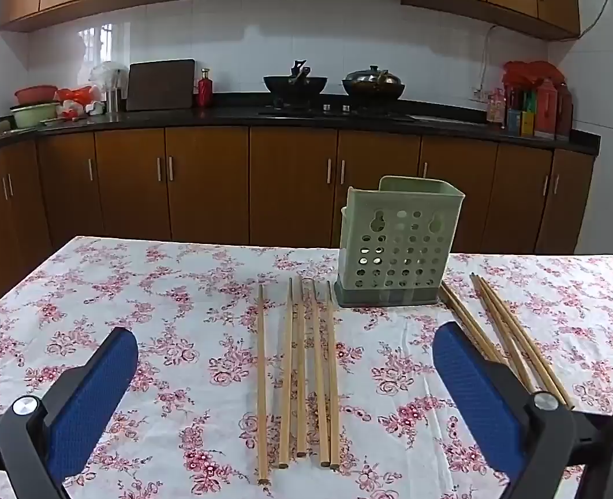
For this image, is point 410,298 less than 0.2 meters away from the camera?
no
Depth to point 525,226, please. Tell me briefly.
About 1.66 meters from the camera.
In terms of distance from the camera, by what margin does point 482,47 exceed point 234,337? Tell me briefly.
Approximately 1.43 meters.
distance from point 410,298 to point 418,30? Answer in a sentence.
It comes to 1.97 meters.
